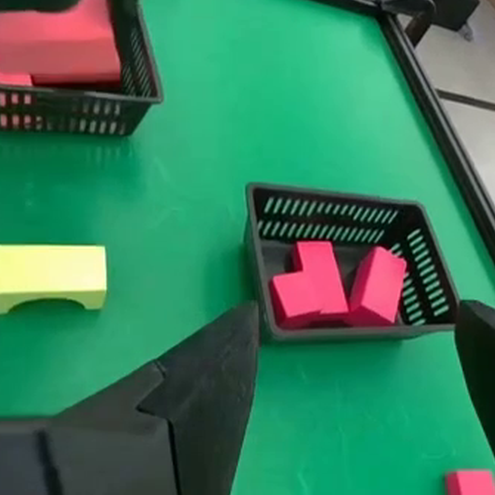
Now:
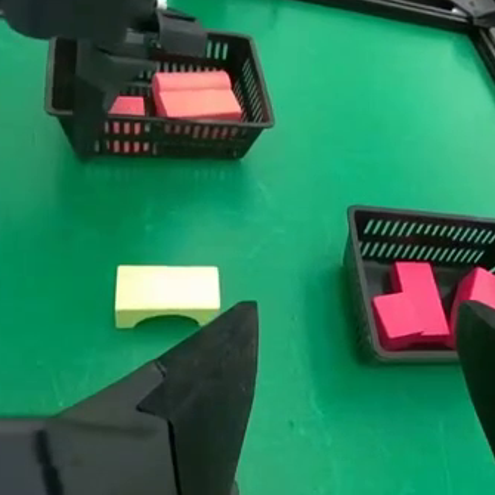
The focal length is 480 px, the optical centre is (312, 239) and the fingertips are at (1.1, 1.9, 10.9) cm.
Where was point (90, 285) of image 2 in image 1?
out of view
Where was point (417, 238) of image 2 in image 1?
[318, 217]
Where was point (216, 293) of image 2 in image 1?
[103, 274]
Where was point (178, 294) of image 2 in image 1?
[60, 275]
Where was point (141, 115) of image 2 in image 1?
[6, 85]
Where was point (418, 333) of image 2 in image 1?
[317, 311]
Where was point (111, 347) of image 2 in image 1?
out of view
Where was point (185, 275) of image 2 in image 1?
[67, 255]
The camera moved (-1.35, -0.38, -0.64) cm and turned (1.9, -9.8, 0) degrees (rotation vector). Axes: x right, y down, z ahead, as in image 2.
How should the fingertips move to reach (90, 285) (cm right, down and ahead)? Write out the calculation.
Same point in image 1: out of view, so can't triangulate
Depth by eye ≈ 29.2 cm
Right of the camera = (x - centre x) · depth / focal length = (90 - 312) · 29.2 / 480 = -13.5 cm
Down from the camera = (y - centre y) · depth / focal length = (285 - 239) · 29.2 / 480 = 2.8 cm
From the fingertips = (right, down, depth) - fingertips = (-13.5, 2.8, 29.2) - (1.1, 1.9, 10.9) = (-14.6, 0.9, 18.3) cm
Is that point where the fingertips would close? no
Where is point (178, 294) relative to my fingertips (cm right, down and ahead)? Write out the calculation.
Same point in image 1: (60, 275)
Lens distortion: small, but the shift is too small to rely on once the turn is undone
Depth by eye ≈ 27.6 cm
Right of the camera = (x - centre x) · depth / focal length = (178 - 312) · 27.6 / 480 = -7.7 cm
Down from the camera = (y - centre y) · depth / focal length = (294 - 239) · 27.6 / 480 = 3.2 cm
From the fingertips = (right, down, depth) - fingertips = (-7.7, 3.2, 27.6) - (1.1, 1.9, 10.9) = (-8.8, 1.3, 16.7) cm
Is that point where the fingertips would close? no
